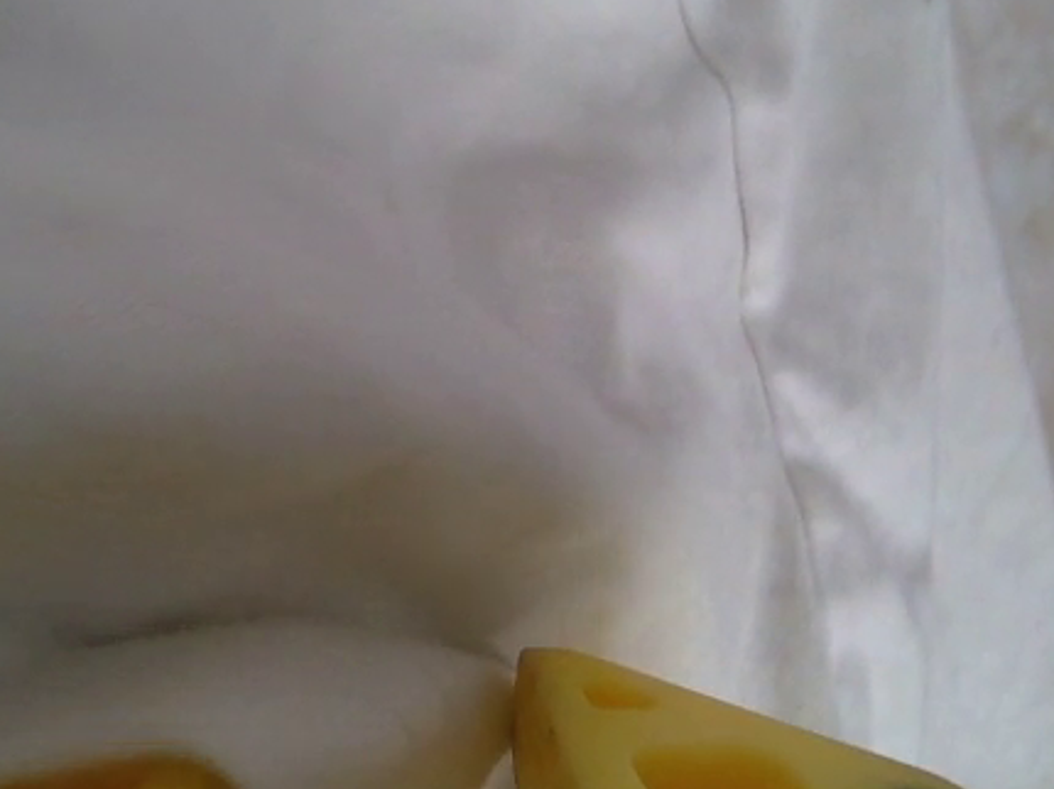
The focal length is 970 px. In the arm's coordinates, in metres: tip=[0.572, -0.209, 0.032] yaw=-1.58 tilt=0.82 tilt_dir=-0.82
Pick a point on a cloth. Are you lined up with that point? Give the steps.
Cloth: pixel (496, 260)
Where the gripper would land if lowered straight down: (264, 644)
Gap right in the picture ≈ 0.035 m
Gap up in the picture ≈ 0.048 m
Picture right, in the arm's axes = (cos(yaw), sin(yaw)) = (cos(-1.58), sin(-1.58)) = (-0.009, -1.000)
Picture up, in the arm's axes = (-sin(yaw), cos(yaw)) = (1.000, -0.009)
Move = gap right × picture right + gap up × picture up = 0.035 × (-0.009, -1.000) + 0.048 × (1.000, -0.009) = (0.048, -0.035) m
New position = tip + move = (0.572, -0.209) + (0.048, -0.035) = (0.620, -0.244) m
Length of the move = √(0.048² + (-0.035)²) = 0.059 m
Lined up (within 0.02 m)? 0.059 ≥ 0.02, so no
